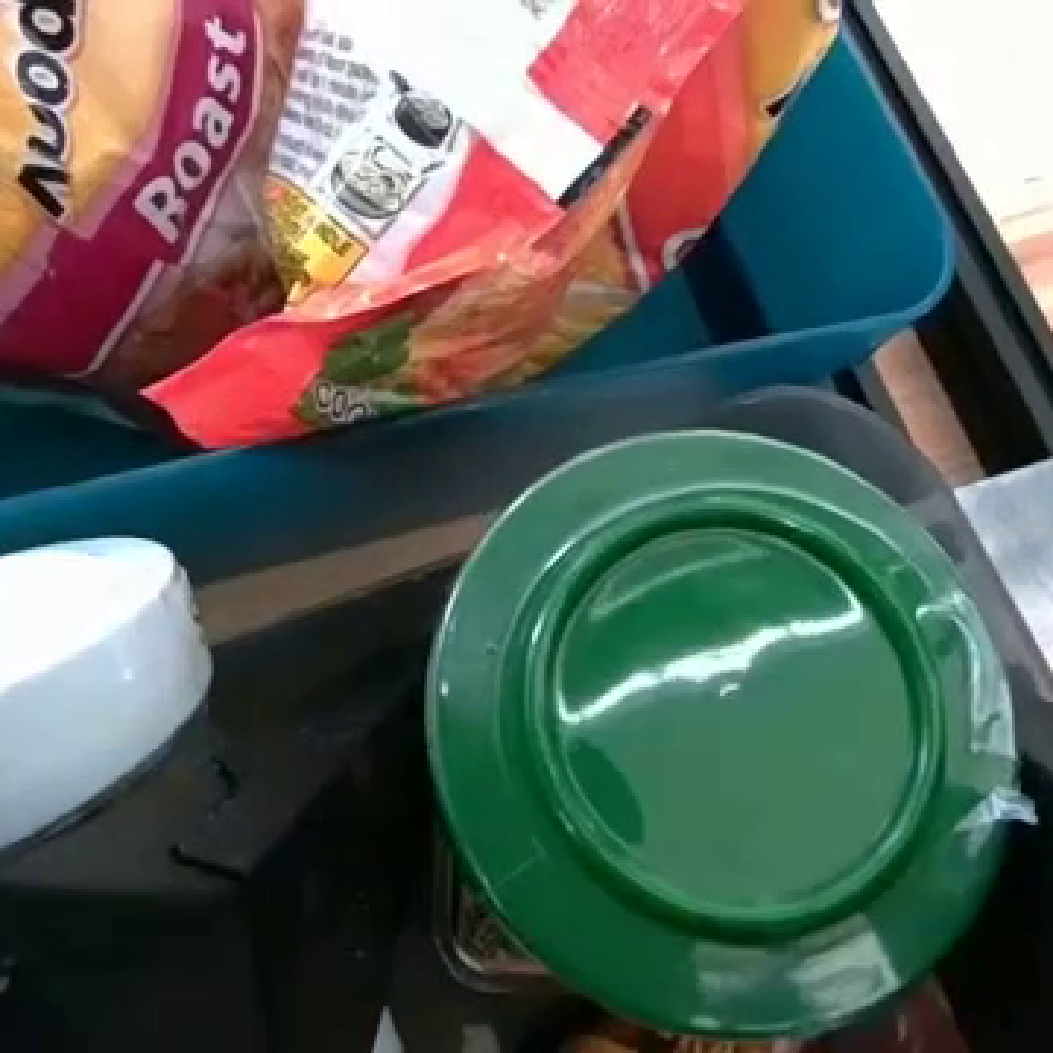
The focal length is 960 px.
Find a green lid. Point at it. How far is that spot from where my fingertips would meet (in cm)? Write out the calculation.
Where the fingertips would meet: at (667, 685), depth ≈ 10.9 cm
Green lid: at (712, 718), depth ≈ 7.3 cm
Ahead = object depth - fingertip depth = 7.3 - 10.9 = -3.6 cm
Right of the fingertips ≈ 0.0 cm
Down from the fingertips ≈ -0.4 cm
Total distance = sqrt(ahead^2 + right^2 + down^2) = sqrt((-3.6)^2 + 0.0^2 + (-0.4)^2) = 3.6 cm
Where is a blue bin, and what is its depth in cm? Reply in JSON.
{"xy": [519, 410], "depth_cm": 13.1}
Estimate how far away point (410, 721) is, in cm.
9.2
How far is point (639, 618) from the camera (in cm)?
7.5
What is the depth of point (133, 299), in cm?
13.5
